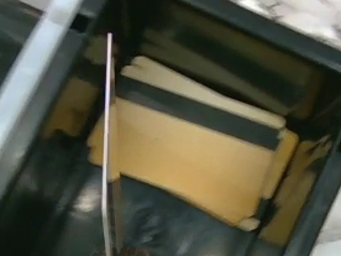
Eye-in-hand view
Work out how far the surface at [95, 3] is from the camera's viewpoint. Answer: 21.2cm
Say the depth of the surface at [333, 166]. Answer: 19.8cm
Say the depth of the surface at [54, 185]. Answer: 24.7cm
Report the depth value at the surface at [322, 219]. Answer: 19.2cm
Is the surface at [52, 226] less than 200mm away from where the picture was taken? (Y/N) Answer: N
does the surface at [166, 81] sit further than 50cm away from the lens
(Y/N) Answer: N
